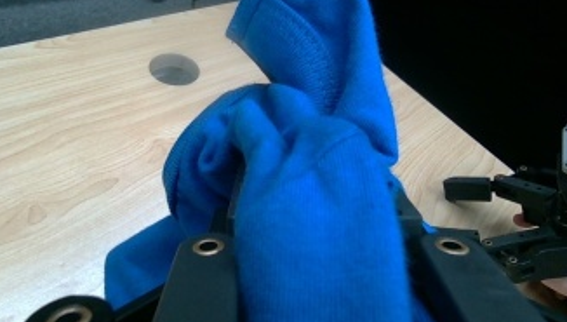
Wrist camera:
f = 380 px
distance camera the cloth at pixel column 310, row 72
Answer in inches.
That's 4.2 inches.
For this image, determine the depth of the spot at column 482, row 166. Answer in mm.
420 millimeters or so.
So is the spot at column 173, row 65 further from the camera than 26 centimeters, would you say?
Yep
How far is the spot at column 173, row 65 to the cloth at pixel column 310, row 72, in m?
About 0.308 meters.
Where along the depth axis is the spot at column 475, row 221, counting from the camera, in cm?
Roughly 36.3 centimeters.
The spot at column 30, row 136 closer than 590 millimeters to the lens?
Yep
